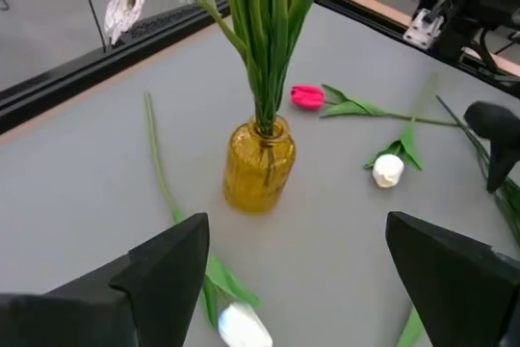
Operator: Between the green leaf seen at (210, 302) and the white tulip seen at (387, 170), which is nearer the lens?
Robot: It's the green leaf.
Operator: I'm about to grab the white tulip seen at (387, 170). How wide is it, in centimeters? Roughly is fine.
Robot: Something like 3 cm.
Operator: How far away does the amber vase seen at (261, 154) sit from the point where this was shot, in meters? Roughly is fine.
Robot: Around 0.26 m.
